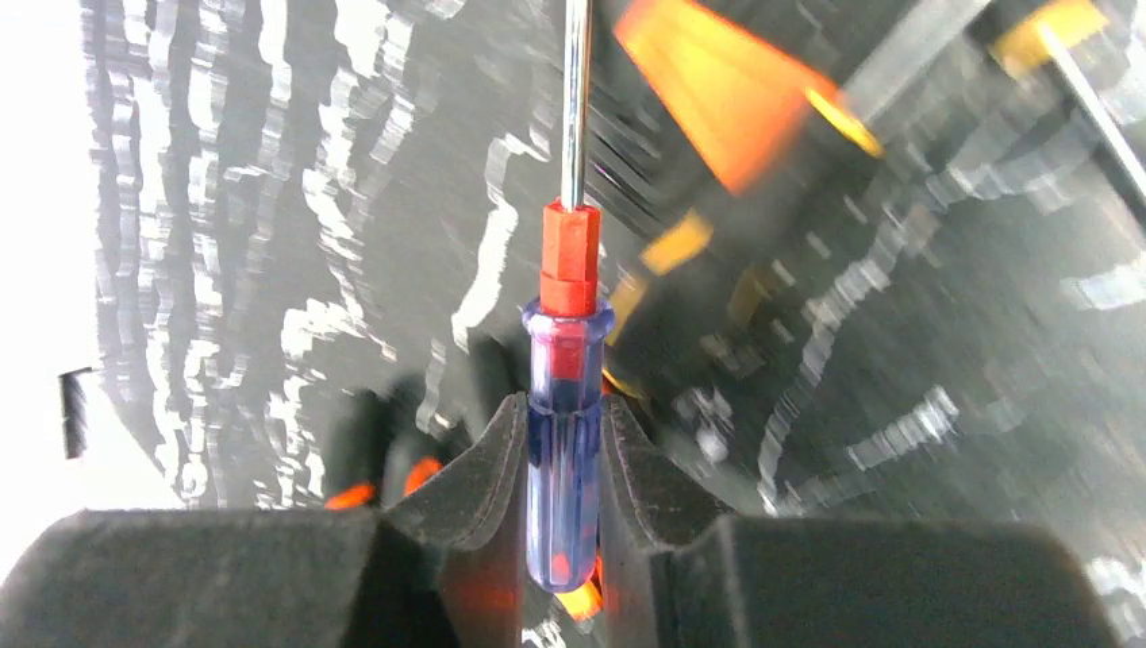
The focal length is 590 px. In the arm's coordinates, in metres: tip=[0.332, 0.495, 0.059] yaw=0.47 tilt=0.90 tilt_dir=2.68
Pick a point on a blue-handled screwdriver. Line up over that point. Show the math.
Blue-handled screwdriver: at (564, 366)
Going straight down, the gripper lands at: (635, 374)
Offset right in the image ≈ 0.011 m, ignoring height (the point only appears left of the landing spot because of the viewpoint)
Offset up in the image ≈ 0.016 m
Image right, in the arm's axes = (cos(yaw), sin(yaw)) = (cos(0.47), sin(0.47)) = (0.892, 0.453)
Image up, in the arm's axes = (-sin(yaw), cos(yaw)) = (-0.453, 0.892)
Move = offset right × image right + offset up × image up = 0.011 × (0.892, 0.453) + 0.016 × (-0.453, 0.892) = (0.003, 0.019) m
Target = tip + move = (0.332, 0.495) + (0.003, 0.019) = (0.335, 0.514) m
Length of the move = √(0.003² + 0.019²) = 0.019 m
Already lined up (within 0.02 m)? 0.019 < 0.02, so yes
